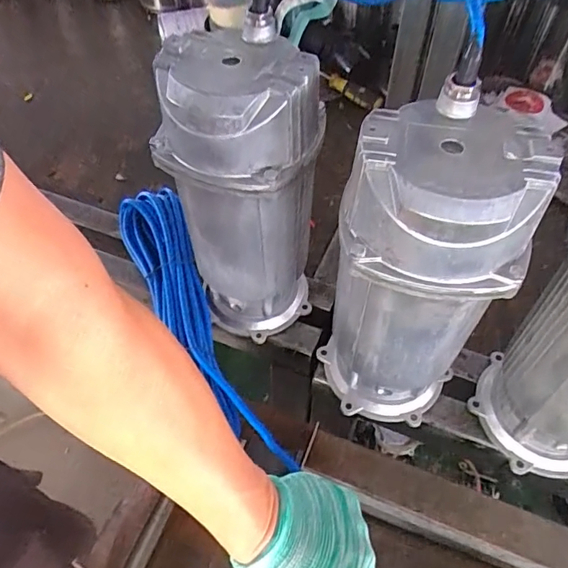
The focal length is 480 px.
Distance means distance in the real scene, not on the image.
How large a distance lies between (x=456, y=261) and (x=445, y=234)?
0.074 feet

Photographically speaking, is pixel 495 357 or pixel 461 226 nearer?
pixel 461 226

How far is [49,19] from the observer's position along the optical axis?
4.029ft

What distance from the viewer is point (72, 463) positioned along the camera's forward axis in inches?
51.08

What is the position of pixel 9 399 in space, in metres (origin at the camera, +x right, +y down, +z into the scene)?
(-0.778, 0.328, 1.369)

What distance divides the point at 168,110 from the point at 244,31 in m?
0.093

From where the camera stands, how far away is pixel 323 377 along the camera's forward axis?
0.531m

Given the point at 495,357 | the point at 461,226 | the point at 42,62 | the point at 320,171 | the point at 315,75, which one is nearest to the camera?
the point at 461,226

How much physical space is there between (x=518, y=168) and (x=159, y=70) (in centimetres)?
26.1

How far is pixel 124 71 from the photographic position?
1.241m

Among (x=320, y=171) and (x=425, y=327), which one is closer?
(x=425, y=327)

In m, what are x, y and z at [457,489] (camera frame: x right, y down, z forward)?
(0.163, 0.193, 0.454)

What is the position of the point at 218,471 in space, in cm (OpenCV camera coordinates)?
(-4.3, 12.4, 32.1)

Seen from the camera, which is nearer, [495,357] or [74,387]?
[74,387]

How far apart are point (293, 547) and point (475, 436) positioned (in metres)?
0.233

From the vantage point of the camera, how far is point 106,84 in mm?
1279

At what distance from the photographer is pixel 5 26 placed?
1.219 meters

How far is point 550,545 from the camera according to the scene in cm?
43.0

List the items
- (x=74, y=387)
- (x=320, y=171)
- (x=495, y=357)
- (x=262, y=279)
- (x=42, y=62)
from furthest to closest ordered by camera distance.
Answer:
(x=42, y=62) → (x=320, y=171) → (x=495, y=357) → (x=262, y=279) → (x=74, y=387)

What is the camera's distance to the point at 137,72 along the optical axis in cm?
123.5

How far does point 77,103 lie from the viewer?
129.4cm

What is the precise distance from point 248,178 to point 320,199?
35.1 centimetres

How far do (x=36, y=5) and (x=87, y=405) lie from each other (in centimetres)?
134.1
